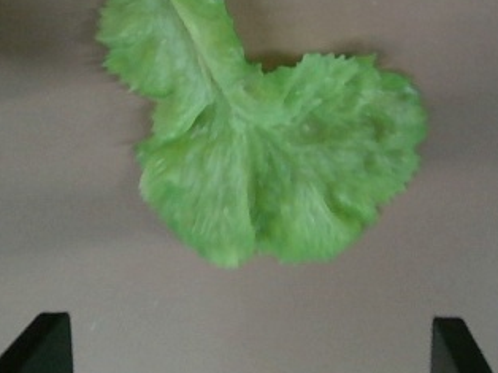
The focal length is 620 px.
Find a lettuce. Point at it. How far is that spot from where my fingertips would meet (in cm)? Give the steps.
Where the fingertips would meet: pixel (256, 331), depth ≈ 16.4 cm
Lettuce: pixel (262, 154), depth ≈ 26.5 cm
Forward = object depth - fingertip depth = 26.5 - 16.4 = 10.1 cm
Right of the fingertips ≈ -0.4 cm
Down from the fingertips ≈ -3.9 cm
Straight-line distance = sqrt(forward^2 + right^2 + down^2) = sqrt(10.1^2 + (-0.4)^2 + (-3.9)^2) = 10.8 cm
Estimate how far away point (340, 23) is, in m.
0.25
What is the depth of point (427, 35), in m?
0.25
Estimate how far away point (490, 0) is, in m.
0.25
